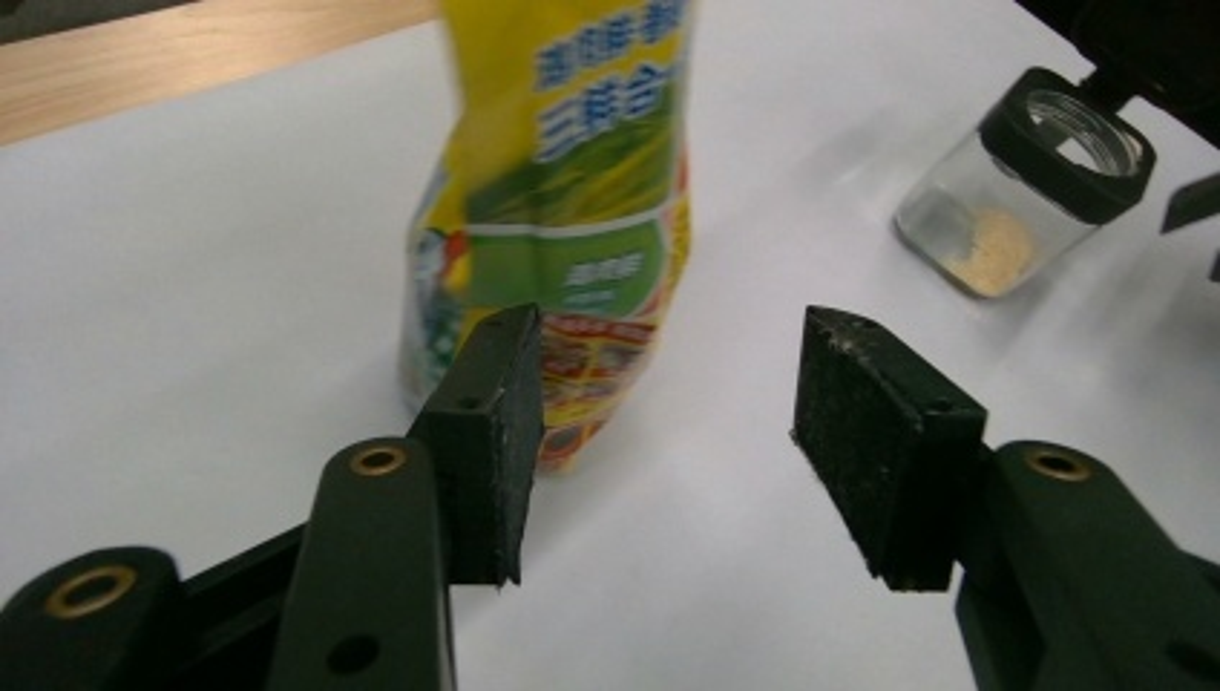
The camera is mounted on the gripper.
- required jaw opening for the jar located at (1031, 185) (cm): 6.8
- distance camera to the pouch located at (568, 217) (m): 0.134
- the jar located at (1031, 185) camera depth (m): 0.280
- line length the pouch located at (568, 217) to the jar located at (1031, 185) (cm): 25.1
